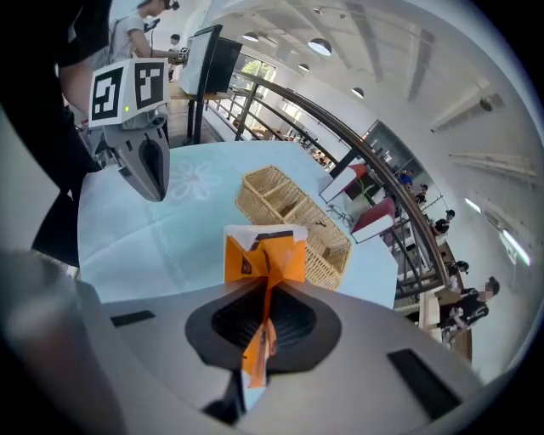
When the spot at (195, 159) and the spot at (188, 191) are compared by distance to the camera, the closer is the spot at (188, 191).
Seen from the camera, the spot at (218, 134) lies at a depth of 1671 mm.
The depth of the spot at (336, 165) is 890 mm.
